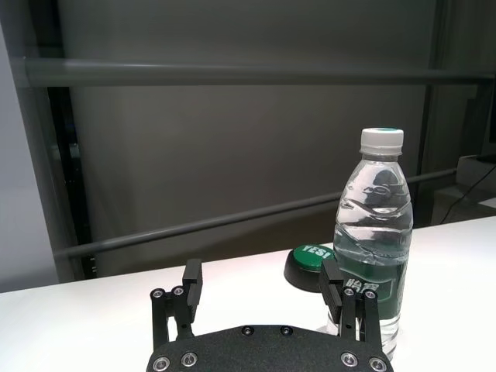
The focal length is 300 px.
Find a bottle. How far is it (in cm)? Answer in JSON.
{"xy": [374, 218], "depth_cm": 24.2}
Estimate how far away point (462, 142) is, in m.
1.177
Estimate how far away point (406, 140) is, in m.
1.260
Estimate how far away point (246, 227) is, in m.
1.045
